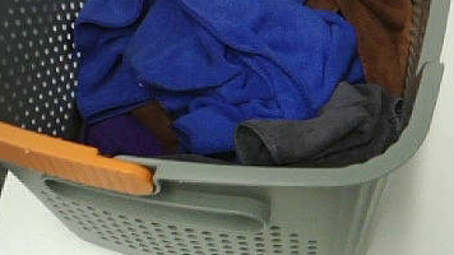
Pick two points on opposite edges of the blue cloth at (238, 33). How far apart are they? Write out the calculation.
True size ≈ 20.8 cm
Opposite edges: (75, 33), (355, 33)
Size in pixels = 355 − 75 = 280 px
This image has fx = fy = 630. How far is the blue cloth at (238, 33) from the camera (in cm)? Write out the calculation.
Depth = focal length × true size / size in pixels = 630 × 20.8 / 280 = 46.8 cm
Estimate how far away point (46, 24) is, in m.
0.43
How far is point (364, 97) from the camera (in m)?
0.43
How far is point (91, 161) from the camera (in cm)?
28.4
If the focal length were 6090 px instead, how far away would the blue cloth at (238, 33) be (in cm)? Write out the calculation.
Depth = focal length × true size / size in pixels = 6090 × 20.8 / 280 = 452.4 cm
